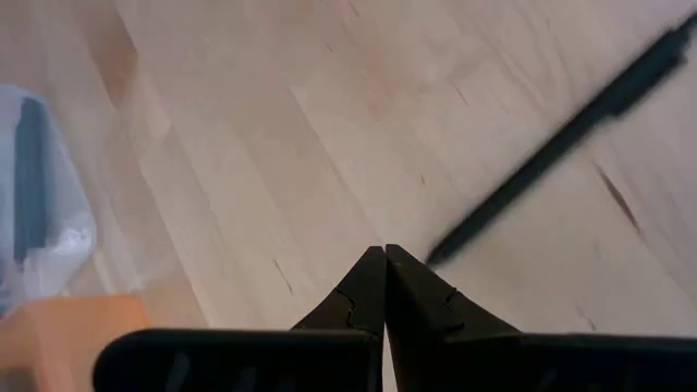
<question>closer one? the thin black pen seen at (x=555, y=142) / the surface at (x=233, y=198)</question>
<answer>The thin black pen seen at (x=555, y=142) is the nearer one.</answer>
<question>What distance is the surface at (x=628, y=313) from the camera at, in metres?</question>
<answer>About 0.136 m.</answer>
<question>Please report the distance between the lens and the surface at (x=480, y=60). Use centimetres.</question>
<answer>About 16.0 cm from the camera.</answer>
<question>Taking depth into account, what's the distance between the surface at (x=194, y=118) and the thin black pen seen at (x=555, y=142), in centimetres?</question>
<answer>That's roughly 21.7 cm.</answer>
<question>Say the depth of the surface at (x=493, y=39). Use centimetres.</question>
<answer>Roughly 15.8 cm from the viewpoint.</answer>
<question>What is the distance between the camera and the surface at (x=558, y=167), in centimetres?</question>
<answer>I'd say 14.7 cm.</answer>
